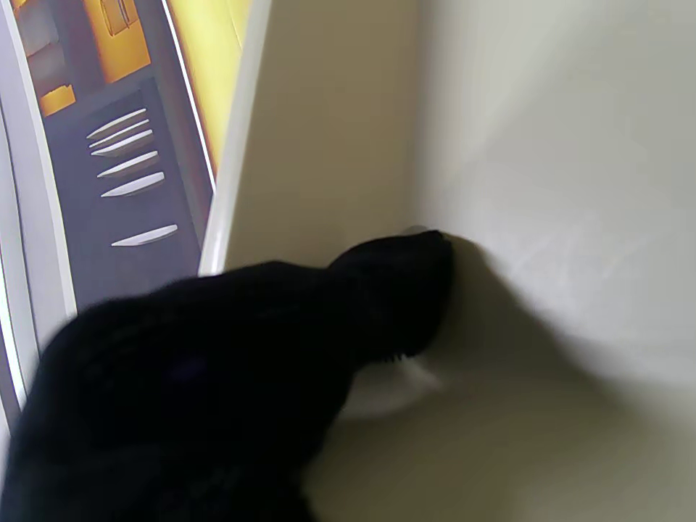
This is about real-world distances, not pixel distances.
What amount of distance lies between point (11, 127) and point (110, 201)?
15.8 cm

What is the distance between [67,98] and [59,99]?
1.1 centimetres

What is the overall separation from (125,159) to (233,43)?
0.563ft

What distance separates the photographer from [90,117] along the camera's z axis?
0.426 m

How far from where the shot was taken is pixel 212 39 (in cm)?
37.4

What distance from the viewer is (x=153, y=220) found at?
415mm

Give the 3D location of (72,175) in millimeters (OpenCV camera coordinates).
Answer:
(-312, -97, 434)

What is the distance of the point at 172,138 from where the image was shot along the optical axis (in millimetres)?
402

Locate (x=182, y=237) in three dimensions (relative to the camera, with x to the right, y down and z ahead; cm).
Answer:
(-17.4, -2.5, 40.7)

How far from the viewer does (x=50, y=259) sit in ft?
1.406

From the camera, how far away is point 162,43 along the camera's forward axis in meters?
0.395

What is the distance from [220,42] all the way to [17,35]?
0.275 m

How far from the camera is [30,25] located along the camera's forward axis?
432 mm

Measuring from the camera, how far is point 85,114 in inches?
16.81

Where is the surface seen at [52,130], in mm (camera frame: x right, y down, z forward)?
(-336, -149, 436)

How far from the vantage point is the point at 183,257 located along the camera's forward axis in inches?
15.98

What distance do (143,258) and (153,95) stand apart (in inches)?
6.71
